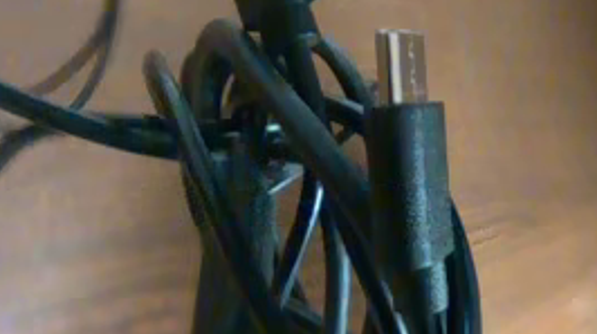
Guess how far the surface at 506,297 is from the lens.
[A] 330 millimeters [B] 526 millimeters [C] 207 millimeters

[B]

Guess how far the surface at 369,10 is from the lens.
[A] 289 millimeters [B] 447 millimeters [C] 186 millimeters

[B]

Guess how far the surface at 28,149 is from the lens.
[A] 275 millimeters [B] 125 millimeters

[A]

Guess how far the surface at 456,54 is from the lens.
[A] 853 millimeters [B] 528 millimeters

[B]

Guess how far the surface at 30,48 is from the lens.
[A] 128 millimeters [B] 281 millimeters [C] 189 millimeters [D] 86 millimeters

[B]

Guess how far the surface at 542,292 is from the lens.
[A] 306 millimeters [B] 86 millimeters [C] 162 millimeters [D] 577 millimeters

[D]

